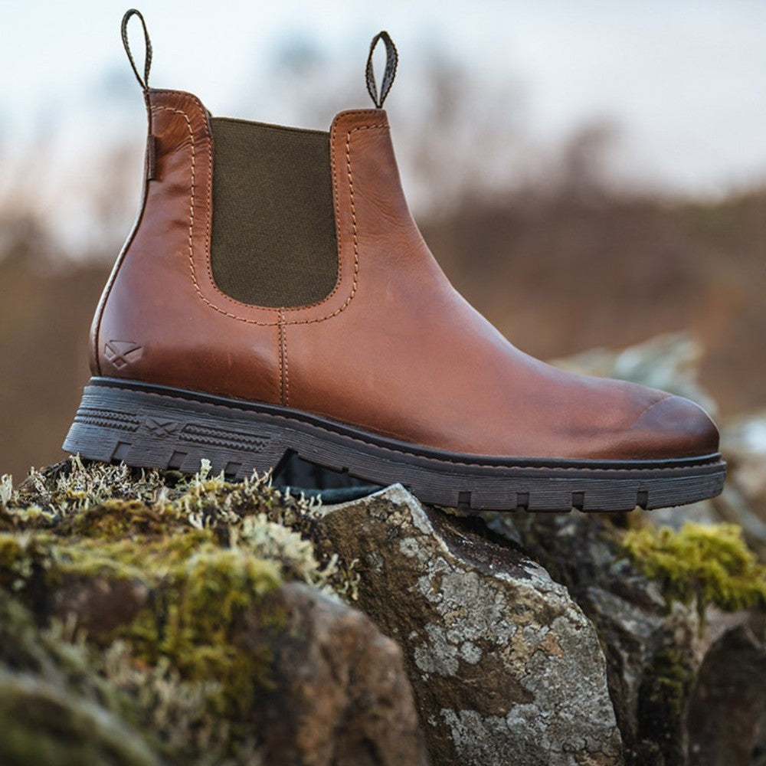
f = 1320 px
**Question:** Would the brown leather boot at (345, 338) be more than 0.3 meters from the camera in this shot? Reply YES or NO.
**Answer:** YES

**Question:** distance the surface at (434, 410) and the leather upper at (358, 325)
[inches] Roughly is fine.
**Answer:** approx. 2 inches

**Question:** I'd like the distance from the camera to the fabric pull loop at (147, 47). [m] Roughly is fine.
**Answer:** approx. 0.61 meters

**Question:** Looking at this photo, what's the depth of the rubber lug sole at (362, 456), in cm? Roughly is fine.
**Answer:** approx. 60 centimeters

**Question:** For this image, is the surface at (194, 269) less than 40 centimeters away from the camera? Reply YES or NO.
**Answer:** NO

